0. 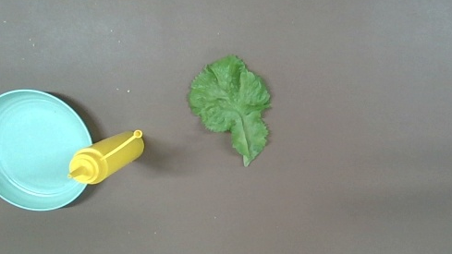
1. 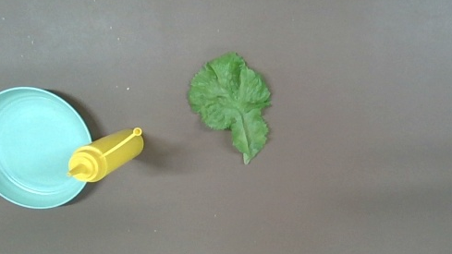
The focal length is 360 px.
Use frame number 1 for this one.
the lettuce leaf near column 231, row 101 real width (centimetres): 14.5
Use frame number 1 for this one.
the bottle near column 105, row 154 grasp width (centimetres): 4.6
